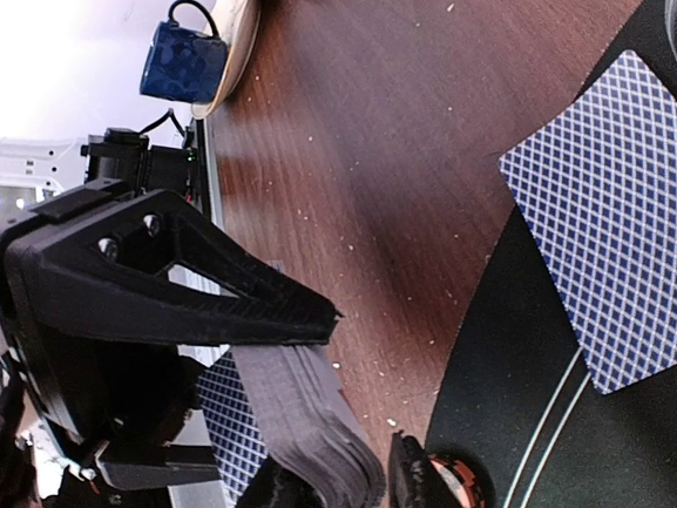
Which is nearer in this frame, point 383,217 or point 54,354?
point 54,354

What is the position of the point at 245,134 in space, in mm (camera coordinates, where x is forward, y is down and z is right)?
(352, -111, -86)

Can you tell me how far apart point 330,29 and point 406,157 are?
13.0cm

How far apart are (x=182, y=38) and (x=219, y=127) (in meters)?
0.112

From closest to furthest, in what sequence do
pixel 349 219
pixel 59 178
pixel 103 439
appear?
pixel 103 439, pixel 349 219, pixel 59 178

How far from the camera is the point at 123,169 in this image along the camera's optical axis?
1.330ft

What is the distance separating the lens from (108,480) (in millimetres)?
112

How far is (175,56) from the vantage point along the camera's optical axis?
36.0cm

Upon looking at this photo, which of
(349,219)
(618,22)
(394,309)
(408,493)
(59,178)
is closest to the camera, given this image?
(408,493)

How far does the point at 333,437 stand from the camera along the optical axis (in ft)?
0.244

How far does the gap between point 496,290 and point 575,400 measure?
4.8 cm

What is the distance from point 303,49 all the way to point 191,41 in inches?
7.16

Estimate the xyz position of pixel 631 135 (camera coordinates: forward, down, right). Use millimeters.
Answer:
(90, -34, 85)

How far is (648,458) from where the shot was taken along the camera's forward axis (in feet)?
0.263

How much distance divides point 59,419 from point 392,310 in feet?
0.474

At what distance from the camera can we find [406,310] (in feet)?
0.570

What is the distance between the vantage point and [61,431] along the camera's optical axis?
0.115m

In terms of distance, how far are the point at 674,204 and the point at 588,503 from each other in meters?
0.094

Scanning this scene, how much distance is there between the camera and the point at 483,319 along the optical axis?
136mm

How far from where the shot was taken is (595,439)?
0.314 feet

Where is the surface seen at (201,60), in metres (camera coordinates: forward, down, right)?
(0.377, -0.207, -0.149)

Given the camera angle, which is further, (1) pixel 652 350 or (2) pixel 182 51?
(2) pixel 182 51

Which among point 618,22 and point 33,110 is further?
point 33,110
